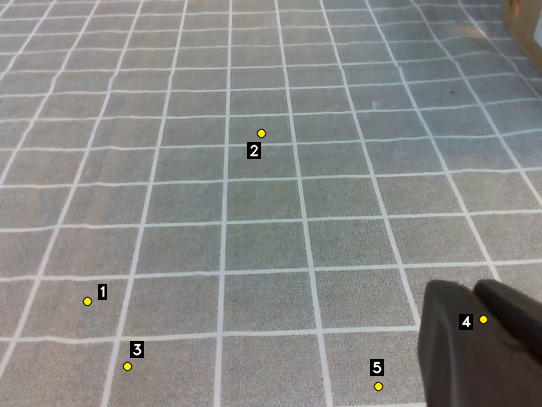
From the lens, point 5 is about 228 mm away.
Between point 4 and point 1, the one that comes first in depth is point 4.
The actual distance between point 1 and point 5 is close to 150 mm.
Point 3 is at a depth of 238 mm.
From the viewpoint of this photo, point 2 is 376 mm away.
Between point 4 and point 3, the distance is 186 mm.
